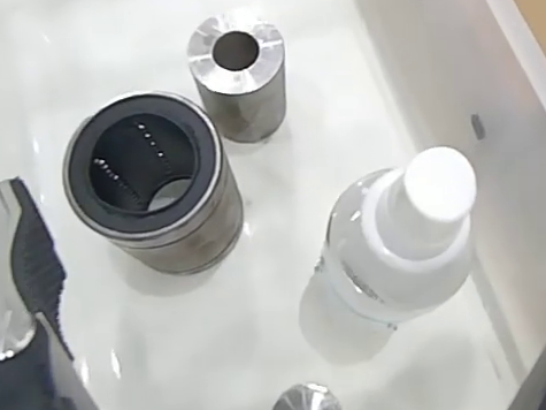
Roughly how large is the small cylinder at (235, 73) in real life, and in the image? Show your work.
Real size ≈ 5.6 cm
Endpoints: (234, 13), (237, 140)
Apparent size = √((237 − 234)² + (140 − 13)²) = 127 px
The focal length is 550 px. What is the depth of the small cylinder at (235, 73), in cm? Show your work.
Depth = focal length × real size ÷ apparent size = 550 × 5.6 ÷ 127 = 24.3 cm
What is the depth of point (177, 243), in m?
0.18
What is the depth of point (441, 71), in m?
0.22
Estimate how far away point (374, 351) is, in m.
0.22
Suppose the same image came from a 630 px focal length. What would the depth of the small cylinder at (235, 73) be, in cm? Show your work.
Depth = focal length × real size ÷ apparent size = 630 × 5.6 ÷ 127 = 27.8 cm
